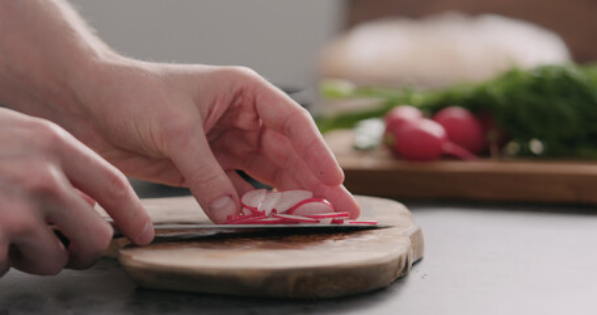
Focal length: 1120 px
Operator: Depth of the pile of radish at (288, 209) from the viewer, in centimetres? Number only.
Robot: 63.3
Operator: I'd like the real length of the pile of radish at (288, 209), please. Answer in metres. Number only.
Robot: 0.083
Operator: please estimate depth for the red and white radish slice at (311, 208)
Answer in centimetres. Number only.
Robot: 63.0
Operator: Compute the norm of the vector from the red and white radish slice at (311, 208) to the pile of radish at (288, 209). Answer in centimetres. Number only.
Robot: 1.4
